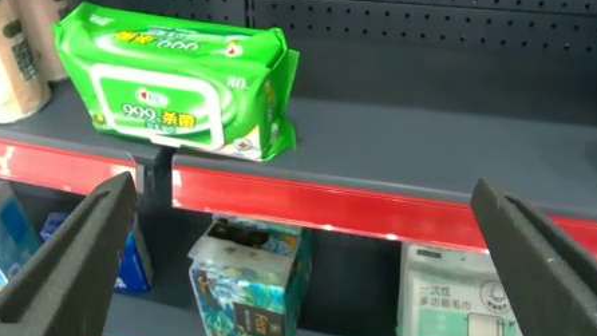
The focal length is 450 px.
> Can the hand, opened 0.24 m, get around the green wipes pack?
yes
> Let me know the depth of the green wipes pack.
Its depth is about 0.346 m.
